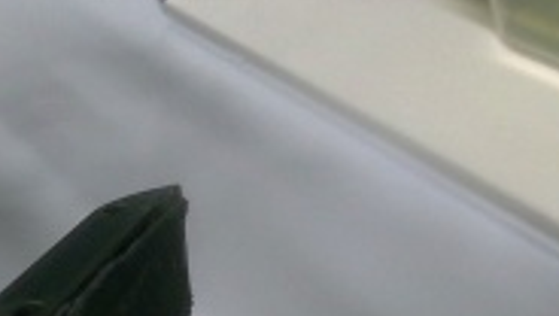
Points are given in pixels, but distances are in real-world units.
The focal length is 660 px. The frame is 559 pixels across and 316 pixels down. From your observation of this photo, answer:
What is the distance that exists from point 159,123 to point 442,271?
136 mm

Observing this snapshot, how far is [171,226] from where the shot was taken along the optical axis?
8.5 cm

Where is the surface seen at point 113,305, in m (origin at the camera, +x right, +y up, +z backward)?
(-0.017, -0.016, -0.073)

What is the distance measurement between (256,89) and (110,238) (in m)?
0.206

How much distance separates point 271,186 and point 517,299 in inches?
3.80

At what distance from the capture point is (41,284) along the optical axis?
0.232 feet

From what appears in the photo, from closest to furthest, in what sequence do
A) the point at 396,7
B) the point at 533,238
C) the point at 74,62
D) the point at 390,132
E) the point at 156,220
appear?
the point at 156,220 → the point at 533,238 → the point at 390,132 → the point at 396,7 → the point at 74,62

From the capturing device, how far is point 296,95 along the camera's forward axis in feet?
0.871

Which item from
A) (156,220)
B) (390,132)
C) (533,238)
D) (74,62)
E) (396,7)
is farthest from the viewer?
(74,62)

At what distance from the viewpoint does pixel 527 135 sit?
0.209 m

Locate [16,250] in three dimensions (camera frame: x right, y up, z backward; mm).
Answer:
(-93, -34, -252)

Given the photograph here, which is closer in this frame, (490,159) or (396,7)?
(490,159)

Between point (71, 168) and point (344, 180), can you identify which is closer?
point (344, 180)

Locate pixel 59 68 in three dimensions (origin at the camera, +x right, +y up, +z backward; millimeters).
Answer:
(-99, 41, -324)

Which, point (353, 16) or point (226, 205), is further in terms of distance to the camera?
point (353, 16)

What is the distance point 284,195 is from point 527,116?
0.089 m

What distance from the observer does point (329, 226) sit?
223 millimetres

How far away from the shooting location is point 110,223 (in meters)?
0.082

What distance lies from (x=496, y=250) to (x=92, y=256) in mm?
154

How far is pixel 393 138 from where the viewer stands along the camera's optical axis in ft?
0.751

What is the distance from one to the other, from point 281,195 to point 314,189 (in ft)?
0.040

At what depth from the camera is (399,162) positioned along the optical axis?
0.234 metres

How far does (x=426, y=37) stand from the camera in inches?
9.99
